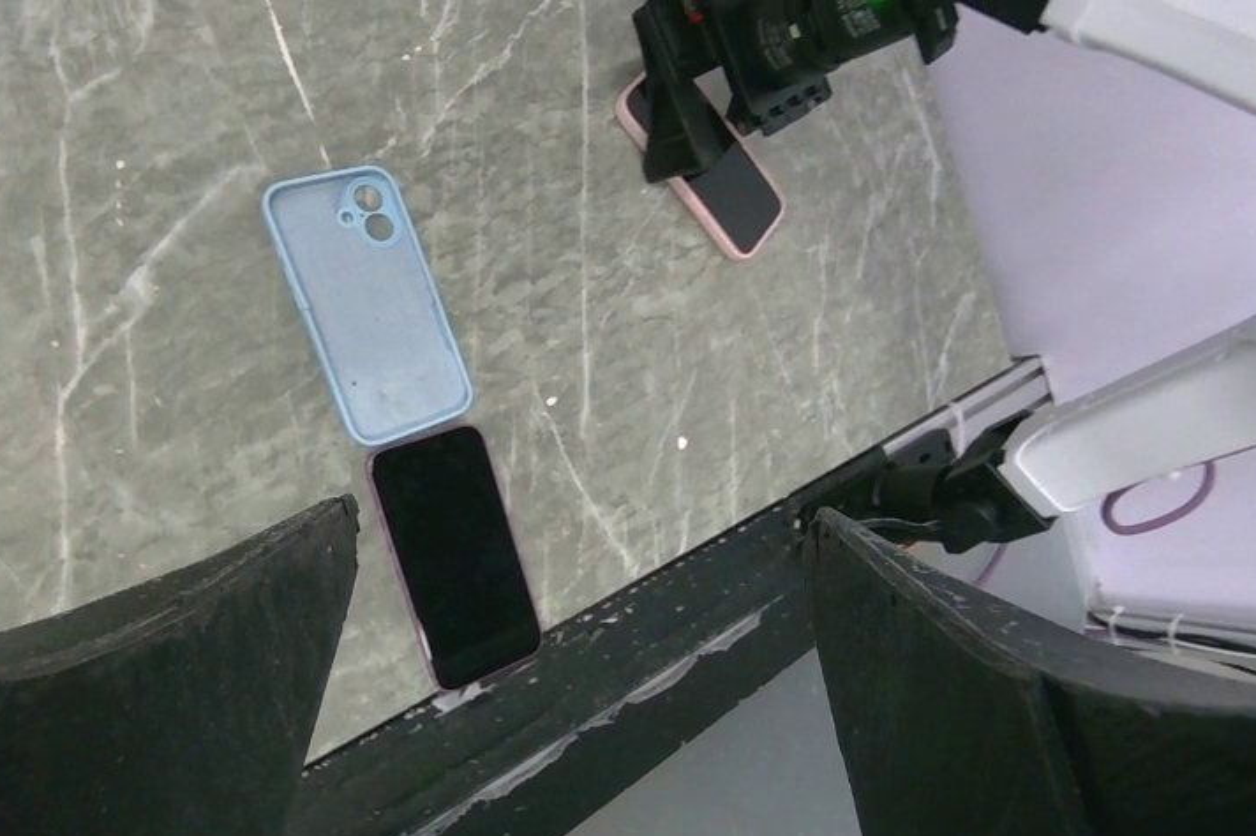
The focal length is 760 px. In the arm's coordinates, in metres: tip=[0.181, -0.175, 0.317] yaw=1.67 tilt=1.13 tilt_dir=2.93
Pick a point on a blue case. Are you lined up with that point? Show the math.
Blue case: at (360, 277)
Where the gripper would land if lowered vertically: (288, 528)
Offset right in the image: about 0.026 m
Offset up in the image: about 0.142 m
Image right, in the arm's axes = (cos(yaw), sin(yaw)) = (cos(1.67), sin(1.67)) = (-0.099, 0.995)
Image up, in the arm's axes = (-sin(yaw), cos(yaw)) = (-0.995, -0.099)
Move = offset right * image right + offset up * image up = 0.026 * (-0.099, 0.995) + 0.142 * (-0.995, -0.099) = (-0.144, 0.012) m
Goal = tip + move = (0.181, -0.175) + (-0.144, 0.012) = (0.037, -0.163) m
Length of the move = sqrt((-0.144)^2 + 0.012^2) = 0.144 m
Lined up (within 0.02 m)? 0.144 >= 0.02, so no
